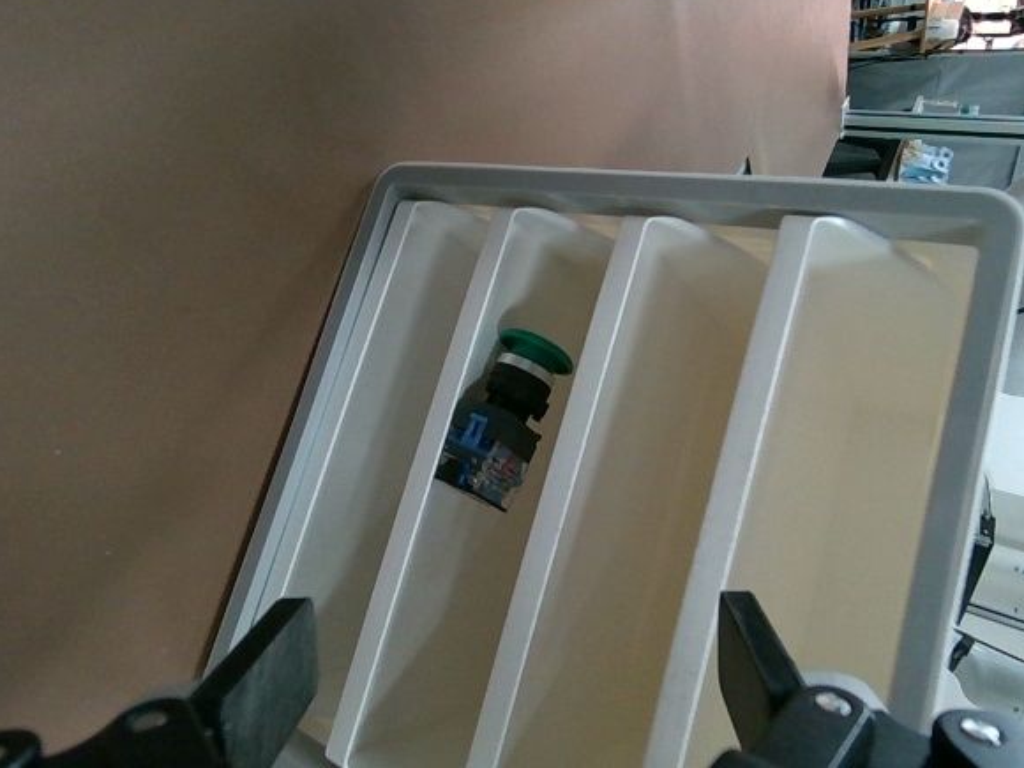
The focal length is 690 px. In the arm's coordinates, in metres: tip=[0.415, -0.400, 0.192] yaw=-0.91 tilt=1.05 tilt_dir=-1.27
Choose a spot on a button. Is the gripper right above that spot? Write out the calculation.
Button: pixel (502, 419)
Where the gripper would land: (96, 415)
Offset right in the image ~ 0.111 m
Offset up in the image ~ -0.025 m
Image right, in the arm's axes = (cos(yaw), sin(yaw)) = (cos(-0.91), sin(-0.91)) = (0.614, -0.790)
Image up, in the arm's axes = (-sin(yaw), cos(yaw)) = (0.790, 0.614)
Move = offset right * image right + offset up * image up = 0.111 * (0.614, -0.790) + (-0.025) * (0.790, 0.614) = (0.048, -0.103) m
Target = tip + move = (0.415, -0.400) + (0.048, -0.103) = (0.463, -0.503) m
Distance to move = sqrt(0.048**2 + (-0.103)**2) = 0.114 m
Lined up (within 0.02 m)? 0.114 >= 0.02, so no
